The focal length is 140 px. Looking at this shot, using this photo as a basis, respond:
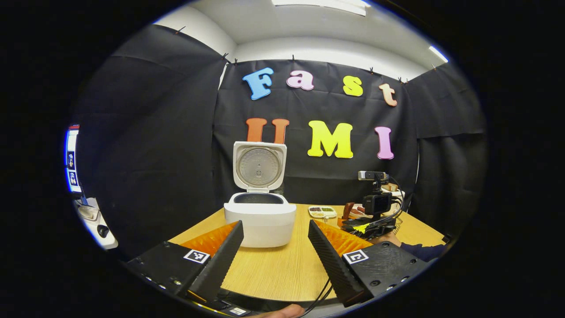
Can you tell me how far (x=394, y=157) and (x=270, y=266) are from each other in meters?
1.101

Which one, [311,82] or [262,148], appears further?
[311,82]

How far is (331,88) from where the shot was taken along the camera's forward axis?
0.926 m

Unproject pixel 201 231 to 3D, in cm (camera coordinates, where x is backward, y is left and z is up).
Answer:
(-41.0, 30.9, -30.5)

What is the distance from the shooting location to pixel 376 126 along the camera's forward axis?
87.0cm

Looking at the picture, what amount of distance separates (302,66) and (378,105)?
723 millimetres

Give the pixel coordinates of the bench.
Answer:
(282, 269)

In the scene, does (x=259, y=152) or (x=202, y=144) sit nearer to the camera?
(x=259, y=152)

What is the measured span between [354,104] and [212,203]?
1375mm

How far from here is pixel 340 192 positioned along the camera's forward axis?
93.0cm

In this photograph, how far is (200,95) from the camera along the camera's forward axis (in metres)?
0.745

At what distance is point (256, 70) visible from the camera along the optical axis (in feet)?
3.088

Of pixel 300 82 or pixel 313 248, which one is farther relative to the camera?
pixel 300 82

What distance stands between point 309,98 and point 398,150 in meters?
0.827

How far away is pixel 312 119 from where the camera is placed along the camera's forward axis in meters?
0.951

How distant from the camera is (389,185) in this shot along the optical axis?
0.628m

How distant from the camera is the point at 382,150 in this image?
849 millimetres

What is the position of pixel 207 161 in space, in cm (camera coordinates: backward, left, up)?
(-88.6, 52.4, -0.1)
